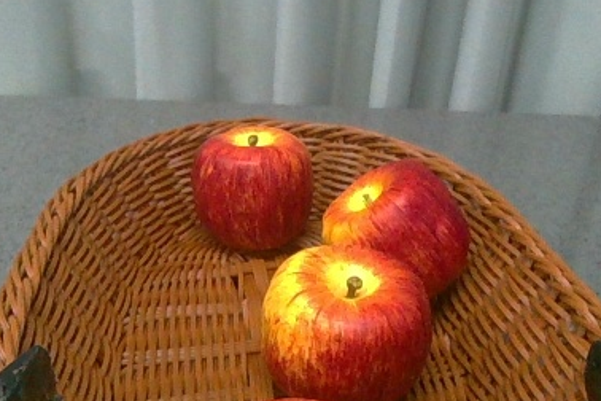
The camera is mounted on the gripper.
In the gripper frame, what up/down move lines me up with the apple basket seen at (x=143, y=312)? 14.0 centimeters down
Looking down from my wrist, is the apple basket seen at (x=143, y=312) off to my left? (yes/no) yes
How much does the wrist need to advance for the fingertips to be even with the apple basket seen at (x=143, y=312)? 18.8 centimeters
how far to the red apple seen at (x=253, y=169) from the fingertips 24.3 centimeters
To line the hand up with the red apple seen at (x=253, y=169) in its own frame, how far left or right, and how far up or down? 0.7 centimeters left, then 7.7 centimeters down
